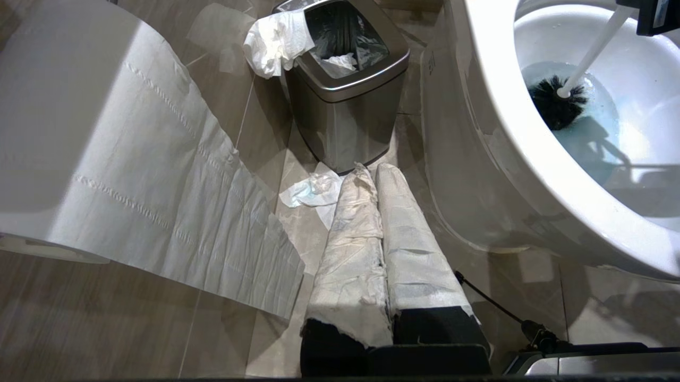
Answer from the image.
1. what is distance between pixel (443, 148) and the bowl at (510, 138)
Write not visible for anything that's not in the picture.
35.4 cm
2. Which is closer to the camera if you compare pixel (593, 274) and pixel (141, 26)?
pixel (141, 26)
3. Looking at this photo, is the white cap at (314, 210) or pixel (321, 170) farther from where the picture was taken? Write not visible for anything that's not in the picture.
not visible
